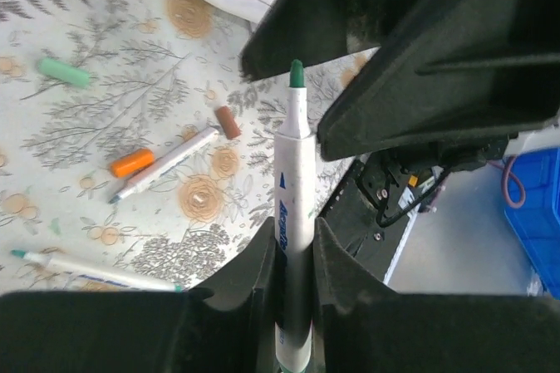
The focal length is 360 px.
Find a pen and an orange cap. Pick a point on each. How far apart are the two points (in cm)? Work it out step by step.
Pen: pixel (293, 160), depth ≈ 9.9 cm
Orange cap: pixel (140, 159), depth ≈ 27.5 cm
Gap across the image ≈ 12.3 cm
Depth gap = 27.5 - 9.9 = 17.6 cm
Total distance = √(gap across the image² + depth gap²) = √(12.3² + 17.6²) = 21.5 cm
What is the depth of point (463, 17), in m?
0.098
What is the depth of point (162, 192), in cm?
29.1
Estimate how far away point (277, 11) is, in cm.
14.8
